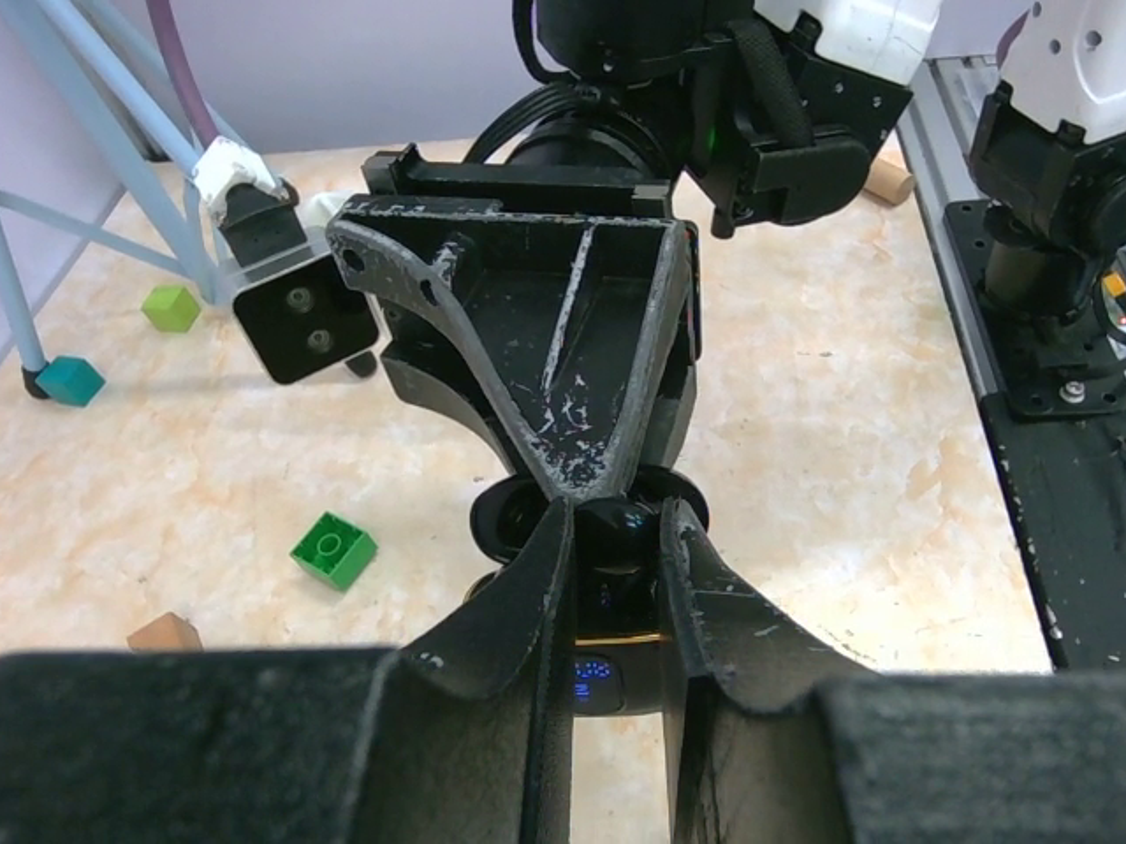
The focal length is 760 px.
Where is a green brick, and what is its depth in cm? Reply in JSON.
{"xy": [333, 552], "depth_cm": 42.2}
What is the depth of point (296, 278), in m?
0.245
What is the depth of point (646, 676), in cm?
14.7
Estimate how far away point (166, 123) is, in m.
0.418
